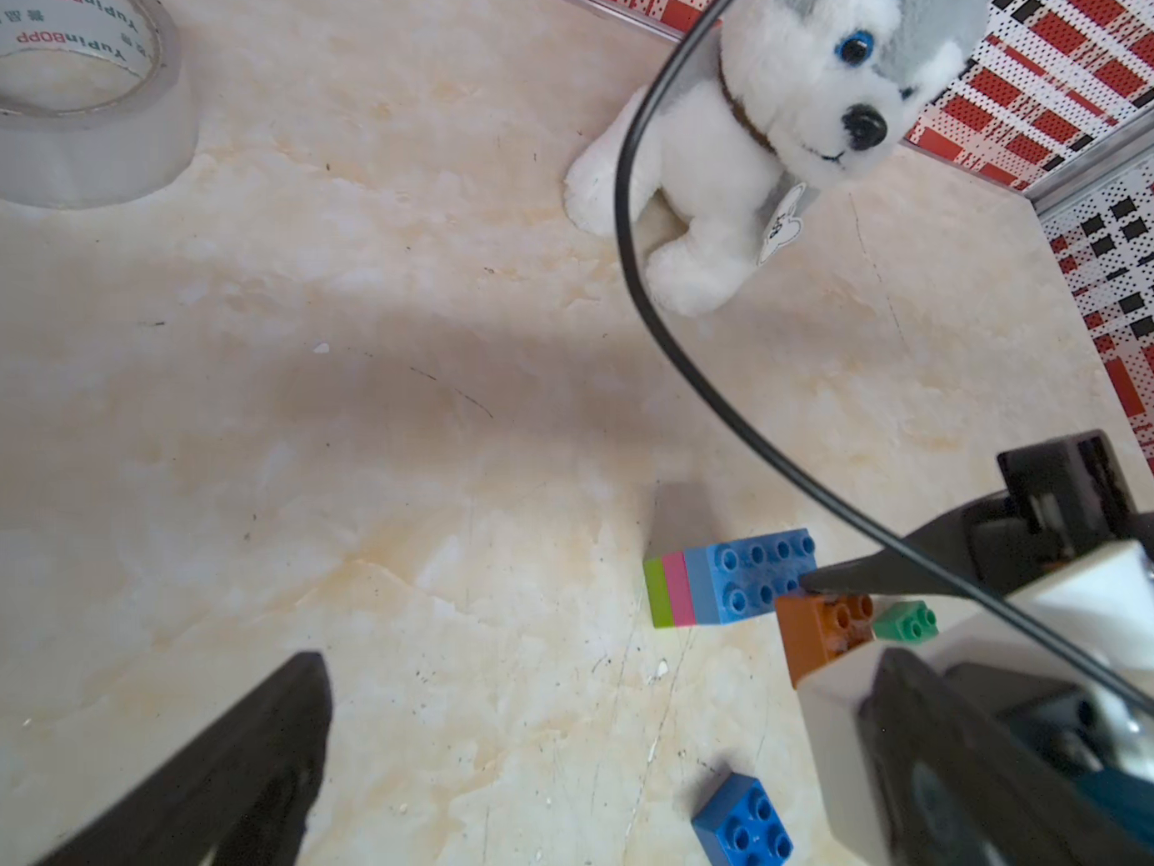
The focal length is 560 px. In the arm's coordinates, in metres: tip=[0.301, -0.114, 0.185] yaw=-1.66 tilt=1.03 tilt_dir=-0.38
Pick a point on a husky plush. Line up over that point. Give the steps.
Husky plush: pixel (812, 86)
Going straight down, the gripper lands at: (415, 685)
Offset right in the image ≈ 0.112 m
Offset up in the image ≈ 0.220 m
Image right, in the arm's axes = (cos(yaw), sin(yaw)) = (cos(-1.66), sin(-1.66)) = (-0.089, -0.996)
Image up, in the arm's axes = (-sin(yaw), cos(yaw)) = (0.996, -0.089)
Move = offset right · image right + offset up · image up = 0.112 · (-0.089, -0.996) + 0.220 · (0.996, -0.089) = (0.209, -0.131) m
New position = tip + move = (0.301, -0.114) + (0.209, -0.131) = (0.510, -0.245) m
Length of the move = √(0.209² + (-0.131)²) = 0.247 m
Lined up to begin with (within 0.02 m)? 0.247 ≥ 0.02, so no
